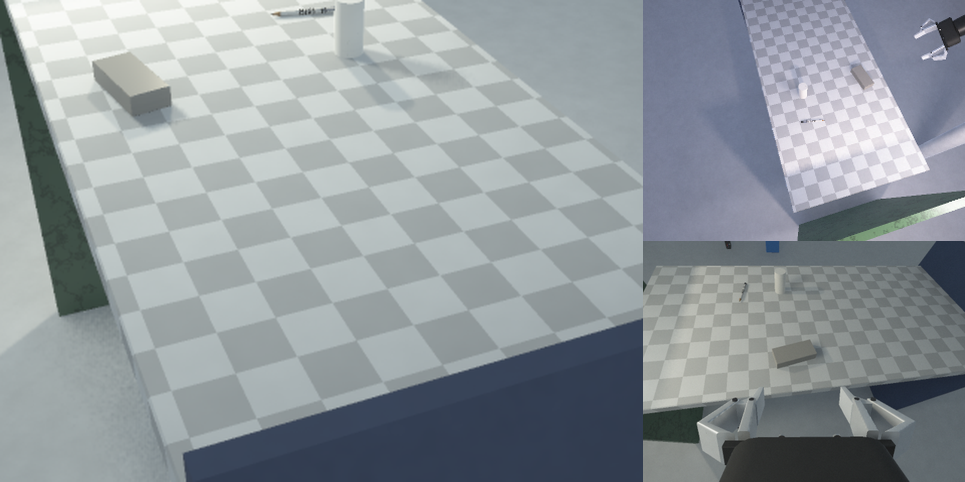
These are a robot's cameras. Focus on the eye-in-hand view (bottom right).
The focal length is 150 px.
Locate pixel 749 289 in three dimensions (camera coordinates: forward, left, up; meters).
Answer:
(0.514, 0.185, 0.245)

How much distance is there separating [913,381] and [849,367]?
613mm

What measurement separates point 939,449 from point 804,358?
1221 millimetres

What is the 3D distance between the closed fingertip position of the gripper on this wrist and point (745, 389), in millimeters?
217

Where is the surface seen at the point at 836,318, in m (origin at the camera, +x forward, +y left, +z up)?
(0.498, -0.102, 0.137)

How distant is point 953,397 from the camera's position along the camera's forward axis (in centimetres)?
124.8

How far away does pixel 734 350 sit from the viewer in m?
0.390

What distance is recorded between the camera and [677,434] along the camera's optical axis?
67.2 centimetres

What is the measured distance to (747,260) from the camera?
5.960 feet

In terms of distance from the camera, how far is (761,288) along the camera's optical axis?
523 mm

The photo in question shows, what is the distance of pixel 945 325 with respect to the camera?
1.792ft

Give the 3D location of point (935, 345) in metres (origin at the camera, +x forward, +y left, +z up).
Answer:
(0.493, -0.395, 0.047)

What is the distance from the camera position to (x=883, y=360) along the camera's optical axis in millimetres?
439

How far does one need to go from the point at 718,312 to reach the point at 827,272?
1.452ft

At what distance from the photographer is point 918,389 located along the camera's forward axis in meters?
0.806

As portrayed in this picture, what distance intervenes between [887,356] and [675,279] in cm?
71.9

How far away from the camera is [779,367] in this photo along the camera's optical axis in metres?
0.380

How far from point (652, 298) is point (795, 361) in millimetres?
480

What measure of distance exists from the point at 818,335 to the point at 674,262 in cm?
216.9
